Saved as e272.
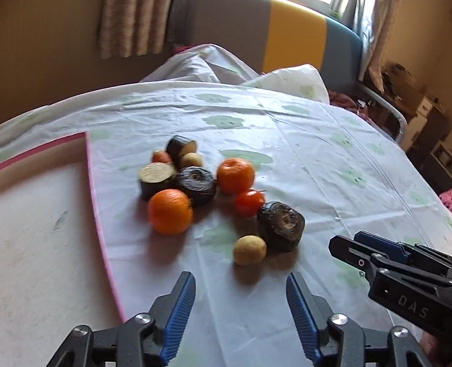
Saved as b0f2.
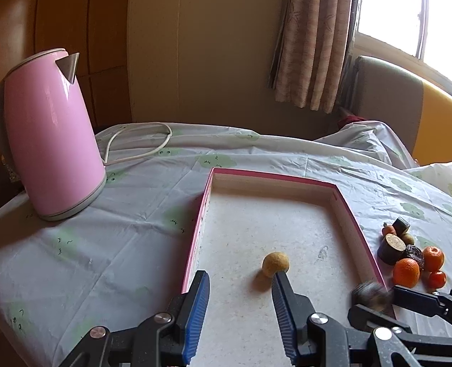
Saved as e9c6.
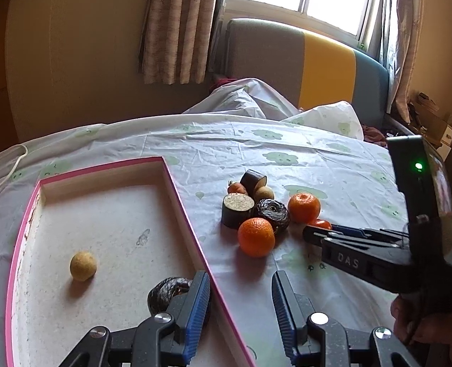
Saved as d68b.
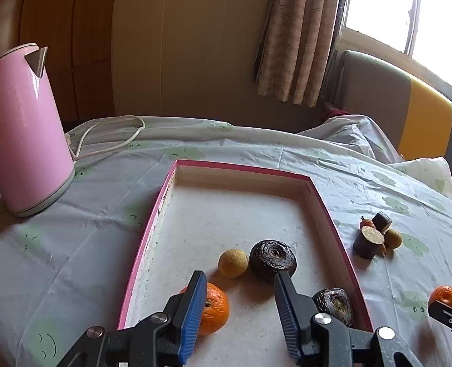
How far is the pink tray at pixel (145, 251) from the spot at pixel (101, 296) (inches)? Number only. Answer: 2.4
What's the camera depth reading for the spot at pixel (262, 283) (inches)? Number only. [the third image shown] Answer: 7.3
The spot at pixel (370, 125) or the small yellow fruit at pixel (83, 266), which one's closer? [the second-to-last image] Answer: small yellow fruit at pixel (83, 266)
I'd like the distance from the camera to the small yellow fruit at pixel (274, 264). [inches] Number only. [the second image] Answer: 7.4
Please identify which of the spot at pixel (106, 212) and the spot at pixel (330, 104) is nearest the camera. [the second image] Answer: spot at pixel (106, 212)
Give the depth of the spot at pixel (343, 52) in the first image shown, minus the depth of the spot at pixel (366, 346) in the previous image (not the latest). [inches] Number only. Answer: 39.9
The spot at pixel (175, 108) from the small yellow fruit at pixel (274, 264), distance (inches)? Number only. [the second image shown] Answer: 57.8
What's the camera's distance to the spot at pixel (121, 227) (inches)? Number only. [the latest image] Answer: 8.8
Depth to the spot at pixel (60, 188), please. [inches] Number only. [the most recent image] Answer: 10.2
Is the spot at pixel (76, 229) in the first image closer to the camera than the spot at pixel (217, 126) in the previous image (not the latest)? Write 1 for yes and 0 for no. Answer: 1
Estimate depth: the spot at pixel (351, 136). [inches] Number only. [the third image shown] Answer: 26.2
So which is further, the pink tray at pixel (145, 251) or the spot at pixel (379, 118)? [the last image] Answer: spot at pixel (379, 118)
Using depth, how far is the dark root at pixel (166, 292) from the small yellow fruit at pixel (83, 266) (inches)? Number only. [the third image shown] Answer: 3.3
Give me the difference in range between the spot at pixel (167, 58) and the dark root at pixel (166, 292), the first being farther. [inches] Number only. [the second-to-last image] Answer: 29.5
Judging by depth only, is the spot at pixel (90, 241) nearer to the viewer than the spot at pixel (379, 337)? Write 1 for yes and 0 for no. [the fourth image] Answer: 0
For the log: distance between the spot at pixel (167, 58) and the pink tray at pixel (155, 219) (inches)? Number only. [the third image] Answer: 36.7
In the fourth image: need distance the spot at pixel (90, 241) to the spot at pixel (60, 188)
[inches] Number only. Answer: 5.0
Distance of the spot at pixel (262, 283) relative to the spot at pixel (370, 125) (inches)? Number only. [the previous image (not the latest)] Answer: 58.7
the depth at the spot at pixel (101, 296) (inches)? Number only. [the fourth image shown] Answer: 6.0
